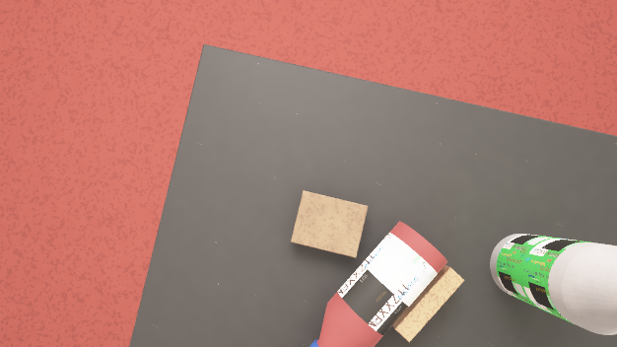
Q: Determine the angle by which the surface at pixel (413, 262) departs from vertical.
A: 87°
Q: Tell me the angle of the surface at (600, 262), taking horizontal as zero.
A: 59°
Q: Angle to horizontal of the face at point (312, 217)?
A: 0°
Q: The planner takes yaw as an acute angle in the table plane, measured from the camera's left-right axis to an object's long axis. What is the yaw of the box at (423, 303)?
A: 47°
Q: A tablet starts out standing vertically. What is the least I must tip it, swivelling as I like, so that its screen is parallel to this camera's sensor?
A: 85°
